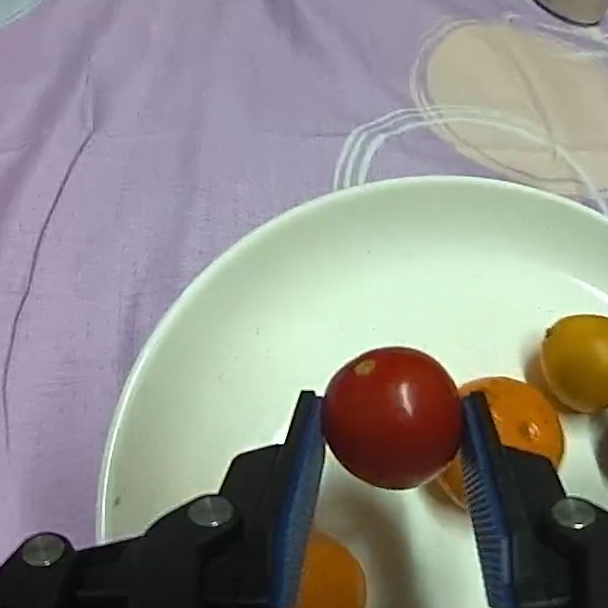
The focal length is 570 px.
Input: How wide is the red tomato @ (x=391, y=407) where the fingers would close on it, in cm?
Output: About 2.8 centimeters.
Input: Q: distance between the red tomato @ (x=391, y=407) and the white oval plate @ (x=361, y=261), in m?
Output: Around 0.107 meters.
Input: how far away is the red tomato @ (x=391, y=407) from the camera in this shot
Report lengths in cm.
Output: It's about 11.0 centimeters away.
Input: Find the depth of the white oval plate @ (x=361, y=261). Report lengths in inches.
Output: Looks like 8.3 inches.
